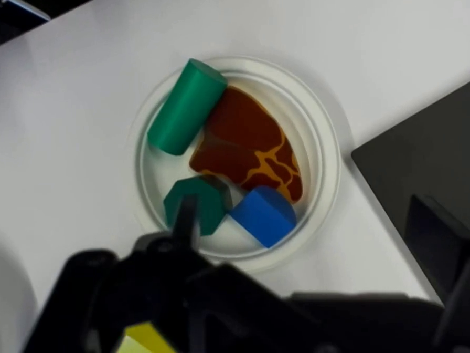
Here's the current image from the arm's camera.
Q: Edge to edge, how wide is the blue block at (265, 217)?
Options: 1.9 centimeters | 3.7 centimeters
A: 3.7 centimeters
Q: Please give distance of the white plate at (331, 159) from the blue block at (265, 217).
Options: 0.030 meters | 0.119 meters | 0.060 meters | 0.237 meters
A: 0.060 meters
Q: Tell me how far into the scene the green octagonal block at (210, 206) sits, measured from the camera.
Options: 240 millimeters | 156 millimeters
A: 240 millimeters
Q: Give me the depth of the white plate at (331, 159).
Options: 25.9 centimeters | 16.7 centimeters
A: 25.9 centimeters
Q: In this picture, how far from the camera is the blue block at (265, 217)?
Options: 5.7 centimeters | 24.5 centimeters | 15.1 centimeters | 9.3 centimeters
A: 24.5 centimeters
